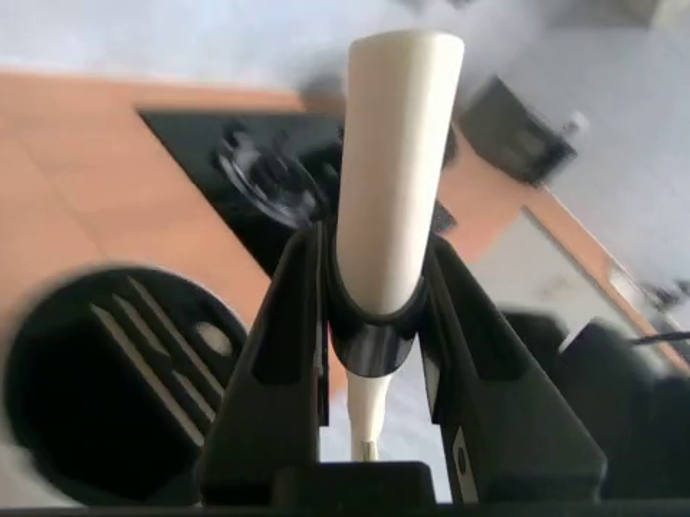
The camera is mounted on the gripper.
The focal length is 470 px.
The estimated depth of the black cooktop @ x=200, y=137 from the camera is 73.9 centimeters.
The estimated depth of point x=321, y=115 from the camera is 105.3 centimeters.
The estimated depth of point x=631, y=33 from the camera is 172.4 centimeters.
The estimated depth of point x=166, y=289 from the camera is 26.6 centimeters.
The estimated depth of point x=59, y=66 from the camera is 62.7 centimeters.
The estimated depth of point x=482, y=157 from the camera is 174.1 centimeters.
